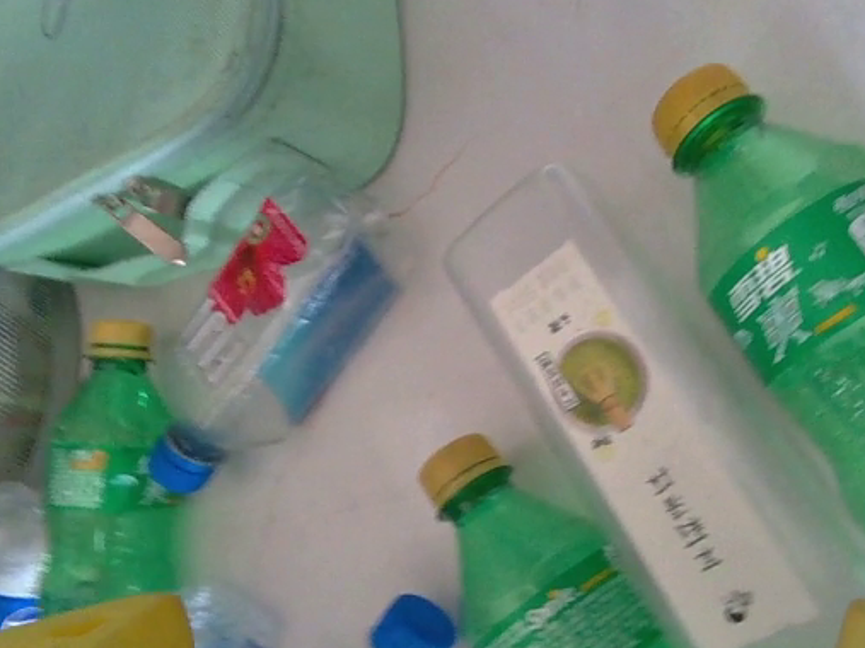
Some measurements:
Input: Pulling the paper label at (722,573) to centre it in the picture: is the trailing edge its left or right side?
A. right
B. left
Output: A
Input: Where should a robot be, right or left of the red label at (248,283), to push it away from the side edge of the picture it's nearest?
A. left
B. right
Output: A
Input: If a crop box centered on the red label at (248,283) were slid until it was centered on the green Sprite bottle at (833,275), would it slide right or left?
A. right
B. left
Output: A
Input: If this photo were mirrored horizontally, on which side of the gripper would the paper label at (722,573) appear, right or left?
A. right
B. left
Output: B
